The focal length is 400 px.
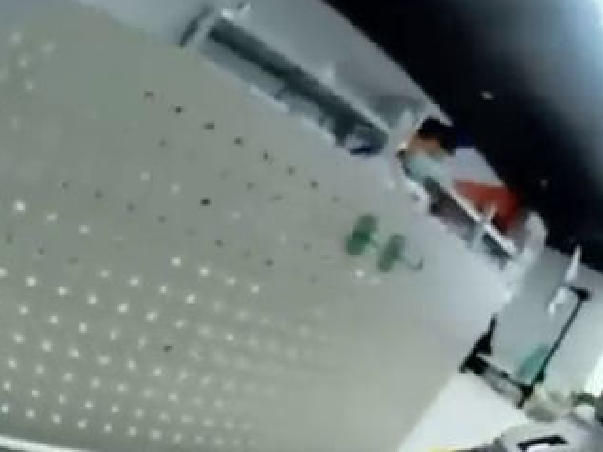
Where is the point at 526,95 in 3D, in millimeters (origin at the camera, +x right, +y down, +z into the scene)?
(1744, -1094, 2696)

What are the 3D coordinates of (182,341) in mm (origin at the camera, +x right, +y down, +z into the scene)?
(-103, 97, 326)

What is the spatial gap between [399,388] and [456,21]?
267.1cm

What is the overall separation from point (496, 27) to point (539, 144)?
1431 millimetres

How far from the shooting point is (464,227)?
3.779m

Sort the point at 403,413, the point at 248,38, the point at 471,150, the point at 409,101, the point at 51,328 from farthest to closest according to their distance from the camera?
the point at 471,150, the point at 409,101, the point at 248,38, the point at 403,413, the point at 51,328

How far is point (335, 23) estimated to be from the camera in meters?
2.915

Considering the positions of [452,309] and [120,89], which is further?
[452,309]

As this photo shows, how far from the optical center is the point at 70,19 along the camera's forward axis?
0.676 ft

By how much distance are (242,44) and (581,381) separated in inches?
201.62

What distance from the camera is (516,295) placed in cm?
467.8

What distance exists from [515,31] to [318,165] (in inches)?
102.23

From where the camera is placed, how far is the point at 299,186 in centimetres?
33.5

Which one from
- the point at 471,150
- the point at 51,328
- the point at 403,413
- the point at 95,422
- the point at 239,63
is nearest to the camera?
the point at 51,328

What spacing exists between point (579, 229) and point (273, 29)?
13.363 ft

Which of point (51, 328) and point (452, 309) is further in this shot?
point (452, 309)

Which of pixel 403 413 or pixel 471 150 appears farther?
pixel 471 150

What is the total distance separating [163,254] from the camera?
0.294m

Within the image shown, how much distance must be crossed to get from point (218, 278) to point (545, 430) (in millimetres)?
264

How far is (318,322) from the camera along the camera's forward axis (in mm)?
398

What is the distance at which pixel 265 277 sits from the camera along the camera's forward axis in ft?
1.142

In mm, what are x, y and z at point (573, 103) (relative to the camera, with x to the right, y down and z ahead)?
(1997, -1006, 2396)

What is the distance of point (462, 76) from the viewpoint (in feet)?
9.711
